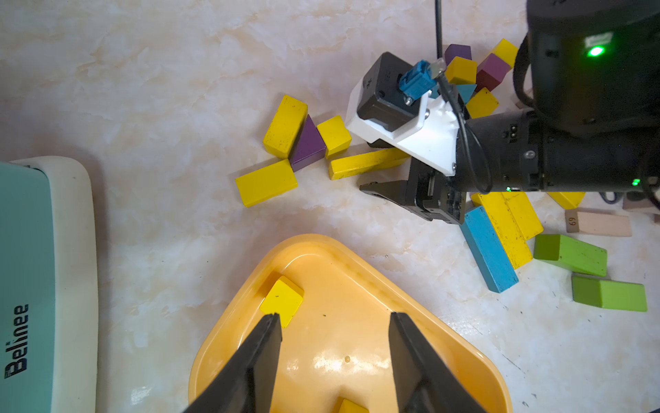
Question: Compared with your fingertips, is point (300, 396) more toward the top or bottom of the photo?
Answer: Point (300, 396) is closer to the bottom edge than the fingertips.

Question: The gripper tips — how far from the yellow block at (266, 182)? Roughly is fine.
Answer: It measures 18 centimeters.

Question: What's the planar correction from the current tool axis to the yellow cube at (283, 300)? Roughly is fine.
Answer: The in-plane displacement from the gripper axis to the yellow cube at (283, 300) amounts to 5 centimeters to the left and 9 centimeters down.

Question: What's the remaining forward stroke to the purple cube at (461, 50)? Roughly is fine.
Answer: About 29 centimeters, forward only.

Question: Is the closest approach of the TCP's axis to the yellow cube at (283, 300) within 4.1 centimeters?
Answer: no

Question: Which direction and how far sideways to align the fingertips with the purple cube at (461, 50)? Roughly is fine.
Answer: Just about 17 centimeters to the right.

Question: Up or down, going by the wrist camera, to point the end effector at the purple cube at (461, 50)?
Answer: It has to go up to point at the purple cube at (461, 50).

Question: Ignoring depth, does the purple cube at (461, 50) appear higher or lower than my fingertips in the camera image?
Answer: The purple cube at (461, 50) is higher in the camera image.

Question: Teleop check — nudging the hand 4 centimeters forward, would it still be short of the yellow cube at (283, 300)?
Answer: yes

